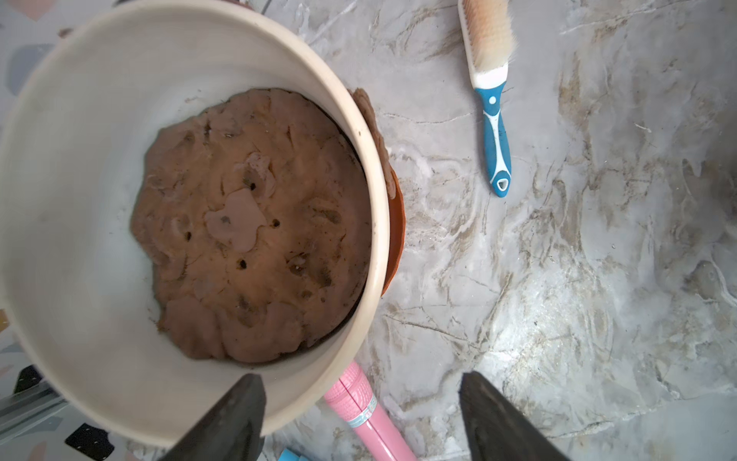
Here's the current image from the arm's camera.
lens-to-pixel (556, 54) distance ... 258 mm
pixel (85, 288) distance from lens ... 164 mm
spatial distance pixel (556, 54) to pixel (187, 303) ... 391 mm
